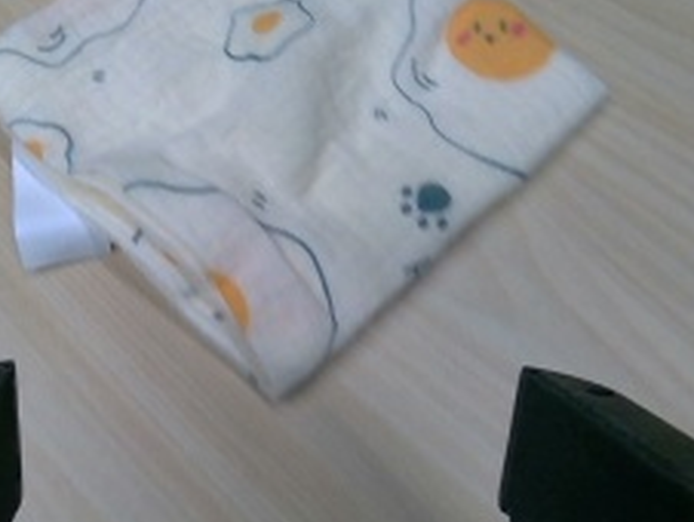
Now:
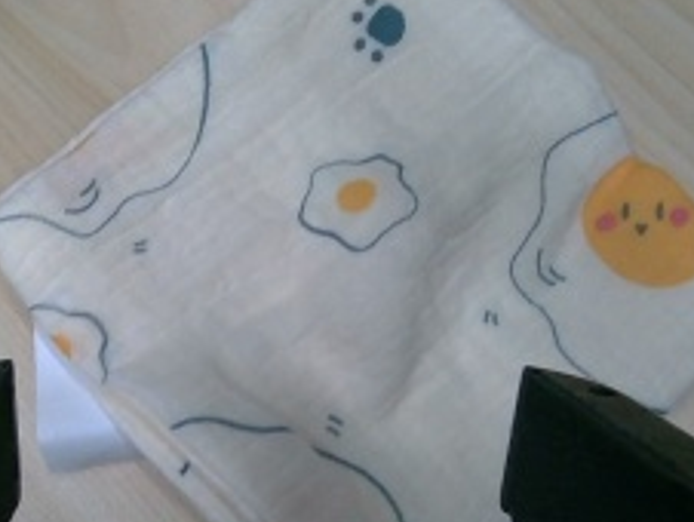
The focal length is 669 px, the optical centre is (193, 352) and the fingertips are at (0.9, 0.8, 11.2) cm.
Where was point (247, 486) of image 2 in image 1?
[187, 232]
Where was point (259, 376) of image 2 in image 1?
[196, 162]
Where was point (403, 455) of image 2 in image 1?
[317, 220]
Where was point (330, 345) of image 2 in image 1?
[252, 136]
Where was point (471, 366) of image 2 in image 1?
[367, 150]
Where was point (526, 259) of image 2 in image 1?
[404, 68]
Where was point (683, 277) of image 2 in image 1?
[526, 73]
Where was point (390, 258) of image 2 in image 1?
[294, 63]
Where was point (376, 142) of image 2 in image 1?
out of view
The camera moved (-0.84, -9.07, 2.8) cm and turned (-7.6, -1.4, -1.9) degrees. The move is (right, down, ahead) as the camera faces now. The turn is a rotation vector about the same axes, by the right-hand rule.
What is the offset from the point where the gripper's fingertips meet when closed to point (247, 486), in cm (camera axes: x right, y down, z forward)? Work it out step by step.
Same point in image 1: (187, 232)
Lens distortion: small
Without the rotation = (187, 232) rotated by (7.6, 1.4, 1.9) degrees = (209, 138)
Shift in y = 138 - 486 = -348 px
Pixels from centre = 138 - 352 = -214 px
Depth = (focal length × move down - pixels from centre × move ahead) / shift = (669 × (-9.07) - (-214) × 2.8) / (-348) = (-6067.83 - (-599.2)) / (-348) = -5468.63 / (-348) = 15.7 cm
Right of the camera = (x - centre x) × depth / focal length = (247 - 193) × 15.7 / 669 = 1.3 cm
Down from the camera = (y - centre y) × depth / focal length = (486 - 352) × 15.7 / 669 = 3.1 cm
Offset = (right, down, depth) - fingertips = (1.3, 3.1, 15.7) - (0.9, 0.8, 11.2) = (0.4, 2.3, 4.5) cm
Would closing now pinch that exact spot? no
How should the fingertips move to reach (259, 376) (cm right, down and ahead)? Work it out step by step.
Same point in image 1: (196, 162)
Lens distortion: small
Without the rotation = (196, 162) rotated by (7.6, 1.4, 1.9) degrees = (221, 62)
Shift in y = 62 - 376 = -314 px
Pixels from centre = 62 - 352 = -290 px
Depth = (focal length × move down - pixels from centre × move ahead) / shift = (669 × (-9.07) - (-290) × 2.8) / (-314) = (-6067.83 - (-812)) / (-314) = -5255.83 / (-314) = 16.7 cm
Right of the camera = (x - centre x) × depth / focal length = (259 - 193) × 16.7 / 669 = 1.6 cm
Down from the camera = (y - centre y) × depth / focal length = (376 - 352) × 16.7 / 669 = 0.6 cm
Offset = (right, down, depth) - fingertips = (1.6, 0.6, 16.7) - (0.9, 0.8, 11.2) = (0.7, -0.2, 5.5) cm
Would closing now pinch that exact spot? no
